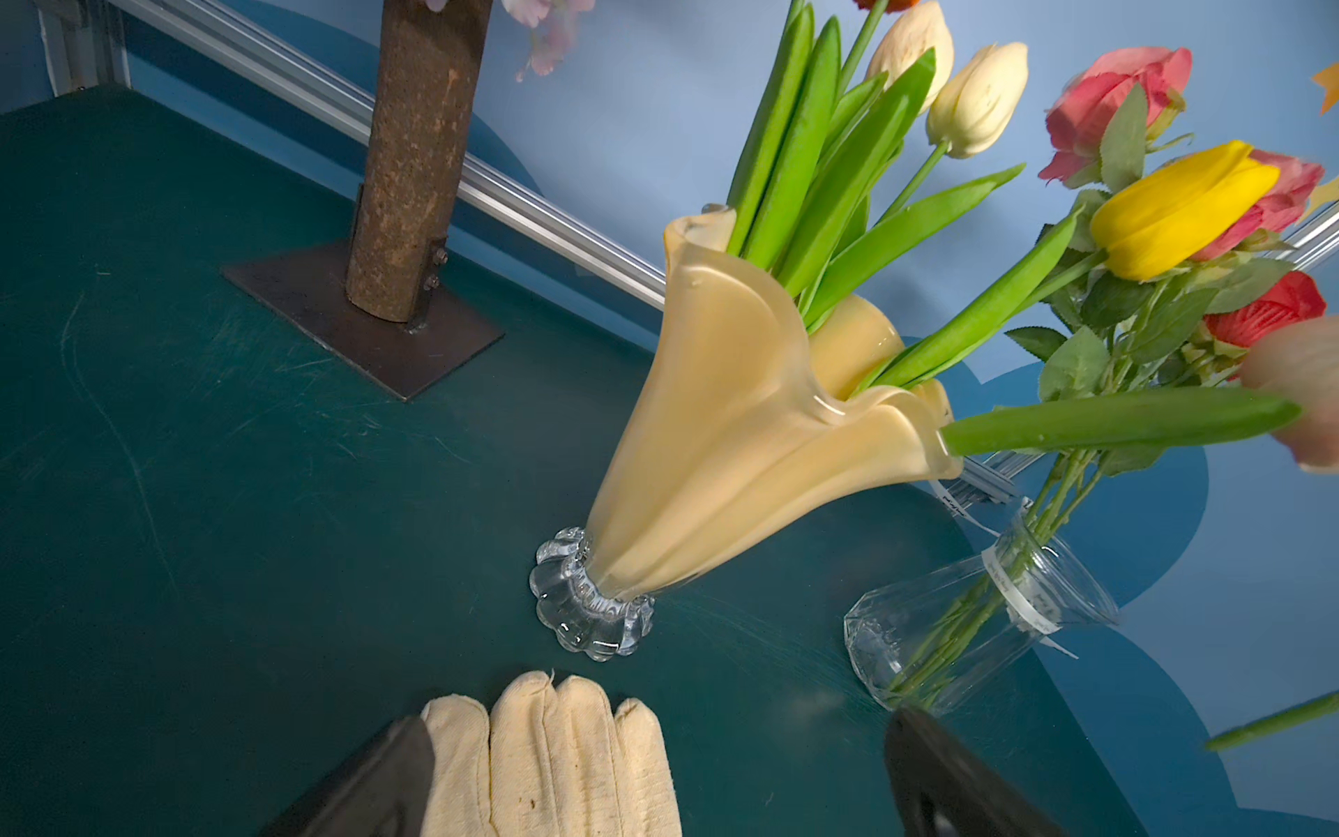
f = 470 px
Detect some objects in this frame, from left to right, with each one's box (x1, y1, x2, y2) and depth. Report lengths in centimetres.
1. brown wooden post: [346, 0, 492, 322], 25.5 cm
2. beige fabric glove: [421, 672, 681, 837], 22.6 cm
3. cream glass vase: [530, 210, 962, 660], 17.5 cm
4. clear glass vase: [845, 513, 1117, 715], 37.3 cm
5. white tulip: [866, 0, 955, 113], 20.5 cm
6. white tulip: [926, 43, 1028, 159], 21.2 cm
7. pink rose: [1039, 47, 1193, 181], 31.1 cm
8. yellow tulip: [1091, 142, 1280, 282], 16.9 cm

